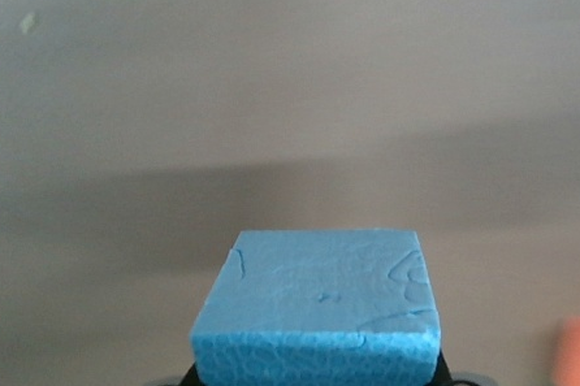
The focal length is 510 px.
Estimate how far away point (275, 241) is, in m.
0.16
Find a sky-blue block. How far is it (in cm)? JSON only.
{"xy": [316, 335], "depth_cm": 11.9}
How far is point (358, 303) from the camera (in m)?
0.13
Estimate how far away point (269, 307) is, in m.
0.13
